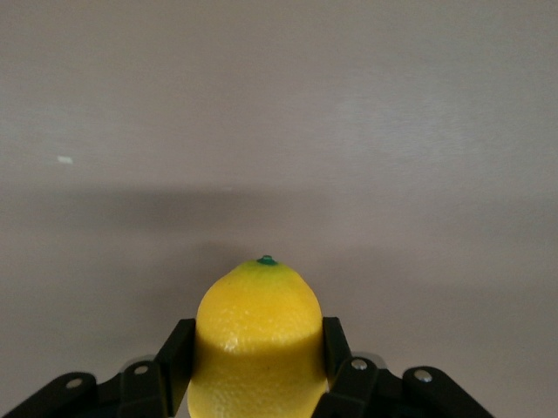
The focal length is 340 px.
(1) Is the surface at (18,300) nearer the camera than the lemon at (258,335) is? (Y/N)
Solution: N
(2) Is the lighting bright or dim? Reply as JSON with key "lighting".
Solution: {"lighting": "dim"}
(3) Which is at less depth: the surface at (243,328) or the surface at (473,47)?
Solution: The surface at (243,328)
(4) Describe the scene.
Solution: A yellow lemon, possibly artificial, with a small green tip sits between two black gripper fingers at the bottom of the view. Behind it is a plain greyish-beige surface with soft shadows and a small pale mark on the left.
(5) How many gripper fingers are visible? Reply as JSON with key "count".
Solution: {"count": 2}
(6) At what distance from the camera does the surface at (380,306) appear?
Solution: Approximately 25.1 cm
